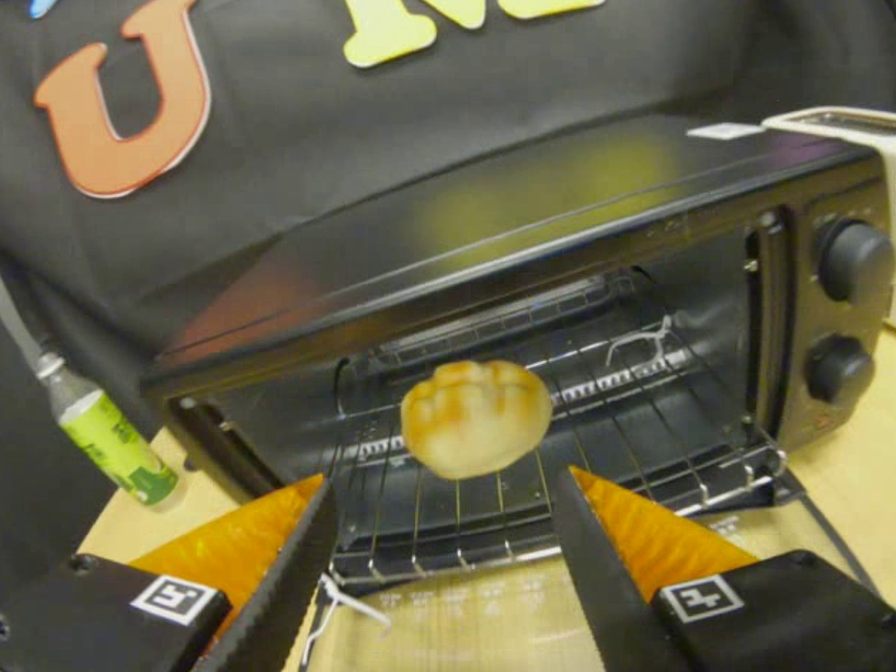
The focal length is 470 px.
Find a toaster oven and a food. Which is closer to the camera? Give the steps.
Toaster oven: pixel (648, 257), depth ≈ 13.5 cm
Food: pixel (477, 407), depth ≈ 20.6 cm
Compare the depths: 13.5 < 20.6
Answer: toaster oven
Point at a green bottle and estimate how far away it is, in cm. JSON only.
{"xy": [90, 418], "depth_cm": 31.9}
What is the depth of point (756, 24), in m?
0.418
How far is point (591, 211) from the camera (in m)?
0.151
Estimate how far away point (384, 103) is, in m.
0.486
